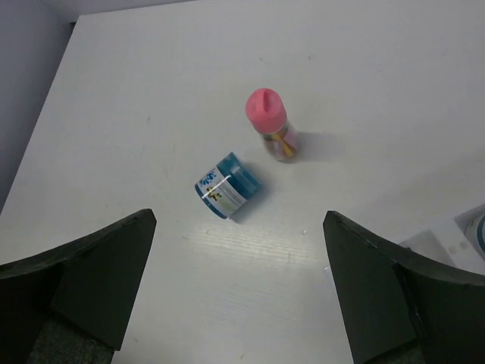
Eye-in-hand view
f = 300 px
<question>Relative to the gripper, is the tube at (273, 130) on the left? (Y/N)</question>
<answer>N.</answer>
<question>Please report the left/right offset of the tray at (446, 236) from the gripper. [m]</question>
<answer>Roughly 0.188 m right for the tray at (446, 236).</answer>
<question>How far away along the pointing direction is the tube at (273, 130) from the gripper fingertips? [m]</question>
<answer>The tube at (273, 130) is 0.182 m ahead.</answer>
